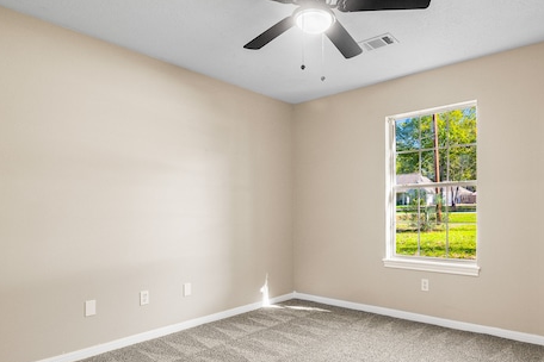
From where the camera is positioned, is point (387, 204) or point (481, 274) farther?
point (387, 204)

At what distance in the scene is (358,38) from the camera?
3.12m

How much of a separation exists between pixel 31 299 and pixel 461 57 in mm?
4174

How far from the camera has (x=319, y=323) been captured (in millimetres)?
3706

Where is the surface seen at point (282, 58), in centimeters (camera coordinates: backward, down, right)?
(-359, -117, 12)

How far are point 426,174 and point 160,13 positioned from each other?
2.93 m

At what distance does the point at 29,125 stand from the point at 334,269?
335 cm

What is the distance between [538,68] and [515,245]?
1.58 m

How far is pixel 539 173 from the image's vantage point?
9.66 feet

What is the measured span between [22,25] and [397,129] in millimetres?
3518

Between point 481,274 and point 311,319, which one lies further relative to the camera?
point 311,319

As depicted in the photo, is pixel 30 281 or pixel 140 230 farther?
pixel 140 230

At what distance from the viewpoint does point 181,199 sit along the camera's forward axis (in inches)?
150

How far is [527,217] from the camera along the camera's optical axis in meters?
2.99

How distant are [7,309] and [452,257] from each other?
3.84 metres

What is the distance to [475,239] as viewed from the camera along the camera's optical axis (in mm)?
3408

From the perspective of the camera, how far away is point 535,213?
116 inches

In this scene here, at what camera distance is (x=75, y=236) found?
3081mm

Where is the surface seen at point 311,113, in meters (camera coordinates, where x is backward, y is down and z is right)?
(-4.85, -0.89, 0.55)

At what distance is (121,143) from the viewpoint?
3418 mm

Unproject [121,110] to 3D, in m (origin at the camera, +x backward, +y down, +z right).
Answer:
(-3.44, -0.62, -1.32)
